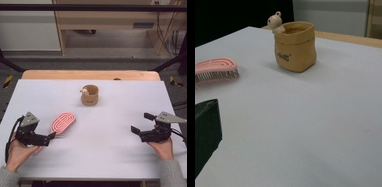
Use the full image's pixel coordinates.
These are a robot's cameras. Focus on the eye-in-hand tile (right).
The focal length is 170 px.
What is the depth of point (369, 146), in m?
0.182
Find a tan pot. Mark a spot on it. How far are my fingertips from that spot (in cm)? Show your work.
Where the fingertips would meet: at (300, 103), depth ≈ 11.2 cm
Tan pot: at (294, 47), depth ≈ 29.8 cm
Ahead = object depth - fingertip depth = 29.8 - 11.2 = 18.6 cm
Right of the fingertips ≈ 0.3 cm
Down from the fingertips ≈ -8.8 cm
Distance = √(ahead² + right² + down²) = √(18.6² + 0.3² + (-8.8)²) = 20.6 cm
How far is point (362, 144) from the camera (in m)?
0.185
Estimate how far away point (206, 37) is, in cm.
117.5
